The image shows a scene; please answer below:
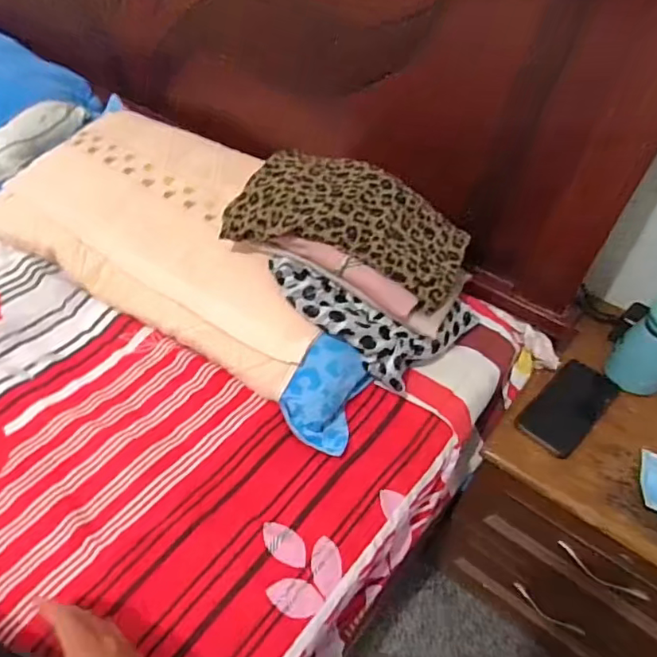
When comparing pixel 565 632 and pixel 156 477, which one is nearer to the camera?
pixel 156 477

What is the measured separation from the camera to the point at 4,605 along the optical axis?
18.90 inches

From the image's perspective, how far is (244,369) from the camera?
2.134ft

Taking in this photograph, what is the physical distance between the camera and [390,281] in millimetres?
635

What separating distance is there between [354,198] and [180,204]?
0.299 m

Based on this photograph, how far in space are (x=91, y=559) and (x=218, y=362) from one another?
0.265 meters

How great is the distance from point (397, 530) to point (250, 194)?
0.453 m

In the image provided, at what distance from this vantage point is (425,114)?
34.08 inches

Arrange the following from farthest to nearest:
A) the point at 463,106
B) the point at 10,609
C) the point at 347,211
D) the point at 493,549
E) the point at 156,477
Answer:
1. the point at 493,549
2. the point at 463,106
3. the point at 347,211
4. the point at 156,477
5. the point at 10,609

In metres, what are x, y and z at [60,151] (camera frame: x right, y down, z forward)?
(-0.465, -0.305, 0.918)

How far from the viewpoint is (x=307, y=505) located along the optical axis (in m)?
0.580

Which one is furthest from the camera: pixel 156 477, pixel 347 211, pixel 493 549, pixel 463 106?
pixel 493 549

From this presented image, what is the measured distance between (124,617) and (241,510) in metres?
0.152

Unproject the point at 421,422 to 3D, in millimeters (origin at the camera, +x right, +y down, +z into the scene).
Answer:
(114, 117, 652)

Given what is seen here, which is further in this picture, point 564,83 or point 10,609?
point 564,83

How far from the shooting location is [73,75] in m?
1.101

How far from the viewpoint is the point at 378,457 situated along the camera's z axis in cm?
61.8

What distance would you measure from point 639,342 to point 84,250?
30.91 inches

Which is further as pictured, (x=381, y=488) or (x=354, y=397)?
(x=354, y=397)

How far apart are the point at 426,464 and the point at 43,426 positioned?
0.466 metres

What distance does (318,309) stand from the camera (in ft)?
2.085

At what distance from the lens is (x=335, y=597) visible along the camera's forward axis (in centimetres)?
52.5

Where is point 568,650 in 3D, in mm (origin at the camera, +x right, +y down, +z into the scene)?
(412, 554, 891)
